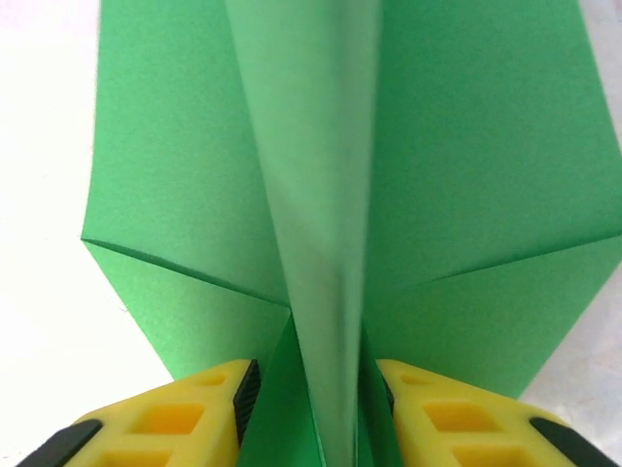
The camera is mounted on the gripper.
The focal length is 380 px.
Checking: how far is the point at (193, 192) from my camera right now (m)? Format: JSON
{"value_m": 0.090}
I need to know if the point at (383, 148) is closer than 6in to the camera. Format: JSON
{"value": true}
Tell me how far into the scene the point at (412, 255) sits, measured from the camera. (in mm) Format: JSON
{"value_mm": 84}
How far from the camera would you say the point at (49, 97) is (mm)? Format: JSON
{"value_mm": 97}
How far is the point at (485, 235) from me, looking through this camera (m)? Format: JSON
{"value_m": 0.079}
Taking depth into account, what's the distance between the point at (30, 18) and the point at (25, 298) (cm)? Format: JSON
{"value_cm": 7.9}
